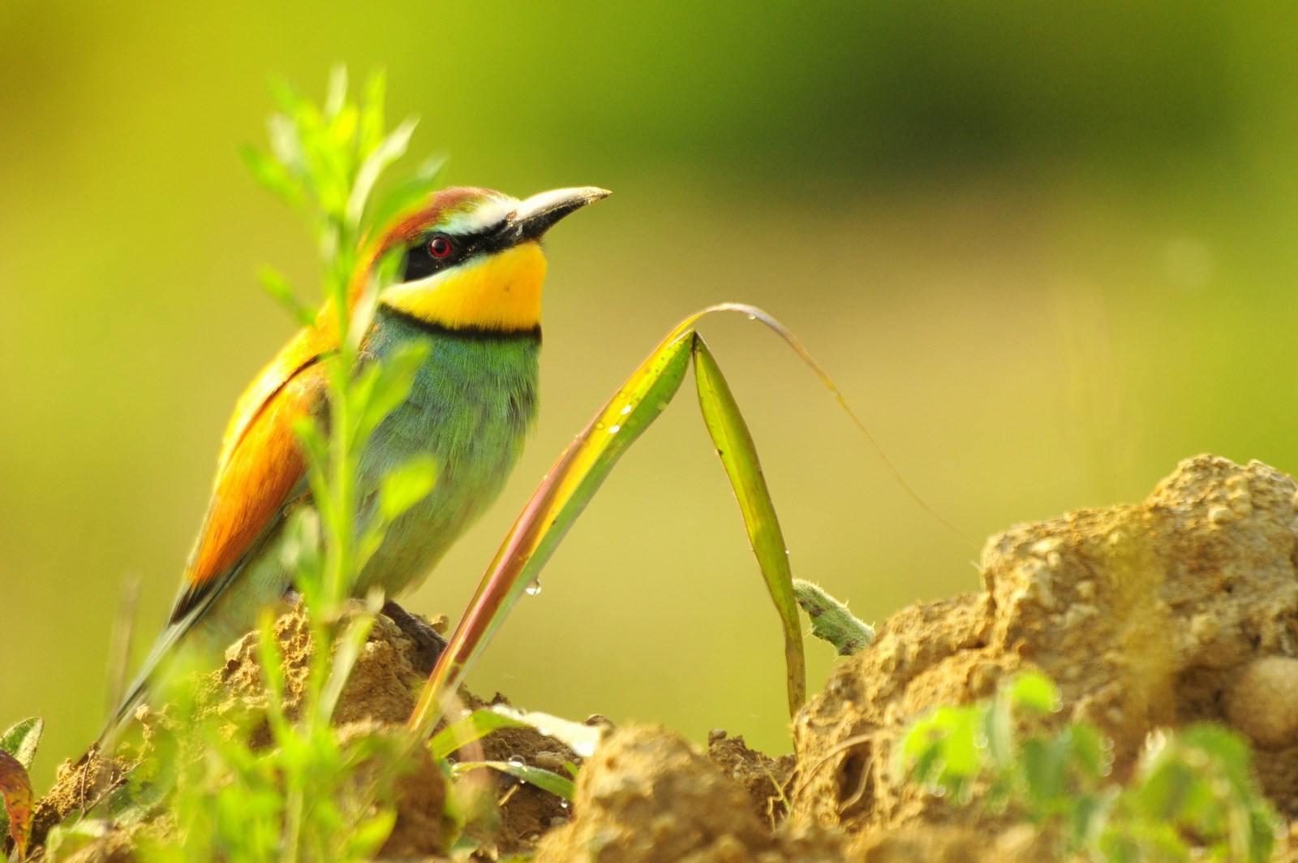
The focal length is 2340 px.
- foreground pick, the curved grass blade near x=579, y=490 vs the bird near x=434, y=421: curved grass blade
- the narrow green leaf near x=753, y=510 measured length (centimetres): 9
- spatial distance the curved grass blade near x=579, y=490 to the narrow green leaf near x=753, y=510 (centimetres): 4
